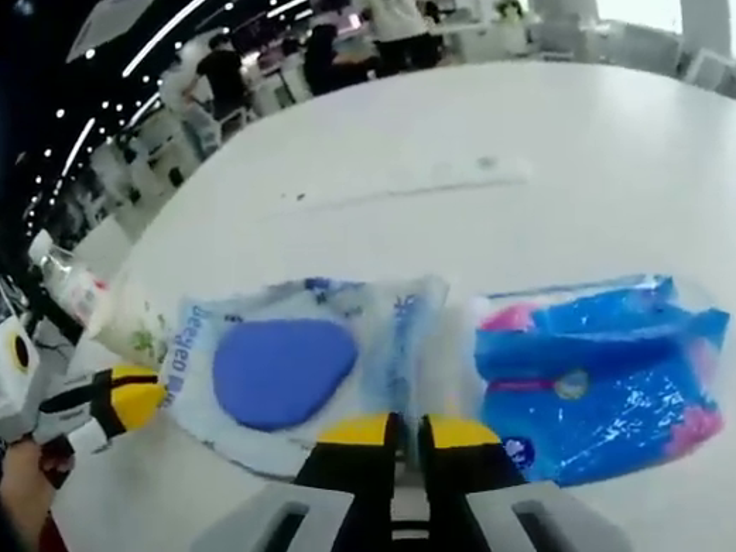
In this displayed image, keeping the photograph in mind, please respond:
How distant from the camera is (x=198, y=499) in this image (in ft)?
0.43

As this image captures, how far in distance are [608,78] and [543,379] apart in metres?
0.71

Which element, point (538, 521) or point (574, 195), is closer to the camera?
point (538, 521)

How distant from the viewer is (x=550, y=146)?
24.7cm

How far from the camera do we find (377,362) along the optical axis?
0.14 metres

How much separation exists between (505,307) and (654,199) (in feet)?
0.59

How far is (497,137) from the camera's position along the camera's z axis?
0.28 meters

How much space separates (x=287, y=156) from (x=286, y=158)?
12mm

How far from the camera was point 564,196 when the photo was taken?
194 mm

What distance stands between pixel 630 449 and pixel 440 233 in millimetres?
182

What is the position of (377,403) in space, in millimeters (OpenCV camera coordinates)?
(3, 58, 129)

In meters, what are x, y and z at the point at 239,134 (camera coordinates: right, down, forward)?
(-0.423, -0.447, 0.821)

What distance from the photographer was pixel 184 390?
181mm

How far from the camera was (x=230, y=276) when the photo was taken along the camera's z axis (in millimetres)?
271

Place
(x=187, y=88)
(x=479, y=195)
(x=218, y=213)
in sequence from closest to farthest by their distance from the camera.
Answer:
(x=479, y=195)
(x=218, y=213)
(x=187, y=88)

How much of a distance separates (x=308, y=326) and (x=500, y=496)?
145mm

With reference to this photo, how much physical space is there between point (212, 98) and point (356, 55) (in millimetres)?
1531

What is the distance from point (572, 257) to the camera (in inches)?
6.19

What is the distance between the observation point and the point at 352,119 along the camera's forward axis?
1.578ft

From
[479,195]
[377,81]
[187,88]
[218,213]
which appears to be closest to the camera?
[479,195]

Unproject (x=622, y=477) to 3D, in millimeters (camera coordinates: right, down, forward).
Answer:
(108, 90, 72)

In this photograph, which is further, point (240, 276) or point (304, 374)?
point (240, 276)

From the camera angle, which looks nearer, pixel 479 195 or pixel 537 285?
pixel 537 285
